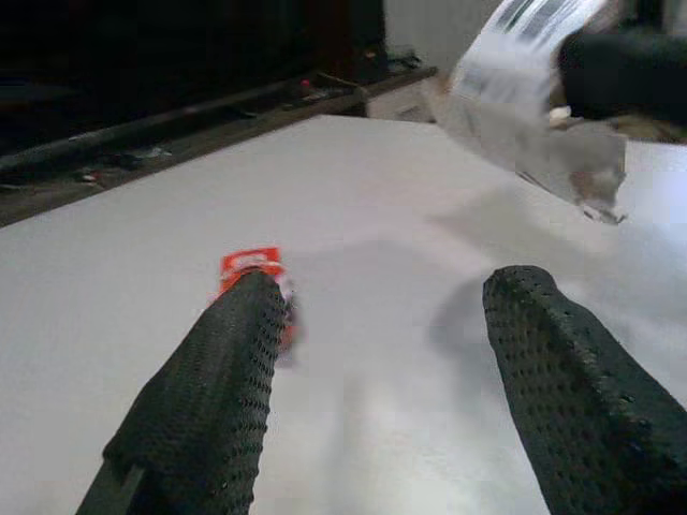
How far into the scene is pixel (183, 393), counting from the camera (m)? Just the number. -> 0.062
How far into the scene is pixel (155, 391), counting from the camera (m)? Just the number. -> 0.063
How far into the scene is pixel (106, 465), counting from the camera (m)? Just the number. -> 0.057
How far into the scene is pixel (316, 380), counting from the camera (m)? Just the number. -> 0.257
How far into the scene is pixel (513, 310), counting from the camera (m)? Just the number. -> 0.088
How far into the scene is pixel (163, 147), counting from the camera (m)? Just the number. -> 1.161
